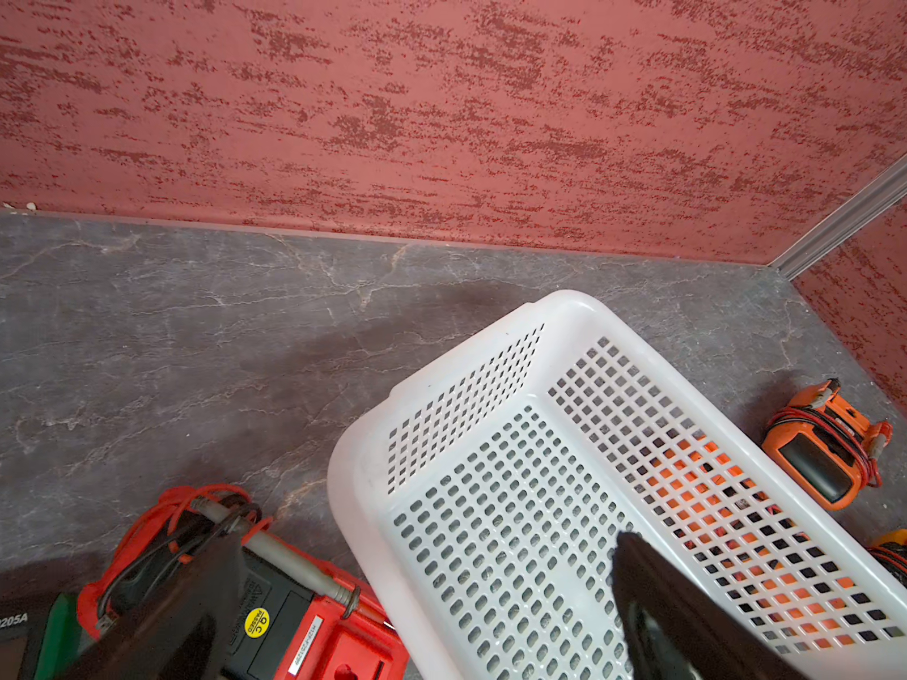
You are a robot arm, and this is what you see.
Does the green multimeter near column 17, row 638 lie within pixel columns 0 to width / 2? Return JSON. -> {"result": "yes"}
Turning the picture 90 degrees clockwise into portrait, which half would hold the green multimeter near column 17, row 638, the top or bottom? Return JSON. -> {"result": "top"}
